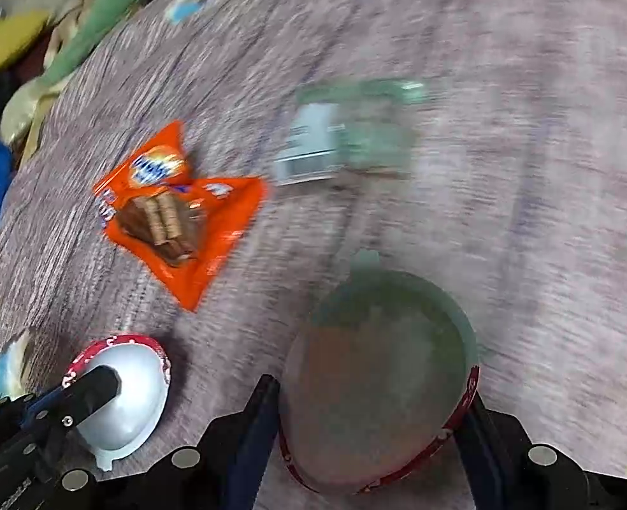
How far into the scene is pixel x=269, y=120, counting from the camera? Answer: Roughly 24.7 cm.
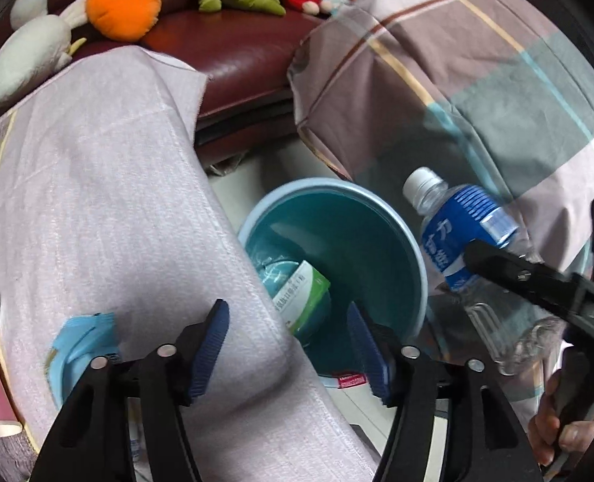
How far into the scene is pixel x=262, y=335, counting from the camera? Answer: Roughly 14.4 cm.
